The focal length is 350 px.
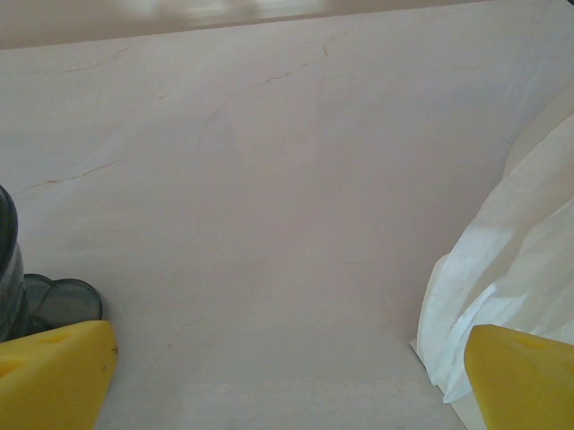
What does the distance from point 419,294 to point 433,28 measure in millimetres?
287

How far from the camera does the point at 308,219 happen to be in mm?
204

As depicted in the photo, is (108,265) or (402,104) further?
(402,104)

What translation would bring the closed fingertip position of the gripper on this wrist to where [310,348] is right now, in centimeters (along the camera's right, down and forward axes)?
(1.0, 2.6, 6.3)

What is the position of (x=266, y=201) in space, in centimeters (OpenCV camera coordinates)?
(-1.1, -0.9, 21.6)

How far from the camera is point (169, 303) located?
0.584 feet

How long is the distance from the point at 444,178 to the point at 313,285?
107 millimetres

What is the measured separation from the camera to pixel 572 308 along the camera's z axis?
0.324 ft

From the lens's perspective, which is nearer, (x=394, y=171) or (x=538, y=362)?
(x=538, y=362)

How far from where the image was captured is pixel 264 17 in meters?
0.398

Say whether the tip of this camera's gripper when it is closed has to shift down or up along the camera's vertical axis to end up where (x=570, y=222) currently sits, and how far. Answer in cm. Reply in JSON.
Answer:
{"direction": "up", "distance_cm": 3.2}

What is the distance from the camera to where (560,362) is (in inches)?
2.77

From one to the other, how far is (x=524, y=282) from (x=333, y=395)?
8.5cm

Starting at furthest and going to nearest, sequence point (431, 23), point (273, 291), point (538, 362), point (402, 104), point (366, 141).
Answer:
point (431, 23), point (402, 104), point (366, 141), point (273, 291), point (538, 362)

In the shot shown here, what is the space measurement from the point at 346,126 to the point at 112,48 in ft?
0.936

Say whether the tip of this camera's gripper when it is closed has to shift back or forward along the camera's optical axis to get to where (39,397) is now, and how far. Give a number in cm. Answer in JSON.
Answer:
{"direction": "back", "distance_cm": 2.6}

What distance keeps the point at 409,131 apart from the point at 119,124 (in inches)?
8.87

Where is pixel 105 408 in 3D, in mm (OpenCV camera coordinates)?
(-77, 83, 149)

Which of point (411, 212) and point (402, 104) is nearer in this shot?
point (411, 212)

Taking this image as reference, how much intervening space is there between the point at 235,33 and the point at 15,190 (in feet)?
0.836

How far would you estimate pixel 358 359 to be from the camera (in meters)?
0.152

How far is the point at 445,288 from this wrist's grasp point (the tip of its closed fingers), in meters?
0.068

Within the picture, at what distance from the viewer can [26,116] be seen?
0.308 meters

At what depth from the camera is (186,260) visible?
0.636 feet

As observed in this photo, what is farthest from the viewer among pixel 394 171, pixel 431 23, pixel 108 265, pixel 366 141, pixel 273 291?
pixel 431 23

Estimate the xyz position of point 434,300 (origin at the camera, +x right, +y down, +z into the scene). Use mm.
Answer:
(57, 33, 133)

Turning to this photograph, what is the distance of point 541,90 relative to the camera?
0.851 feet
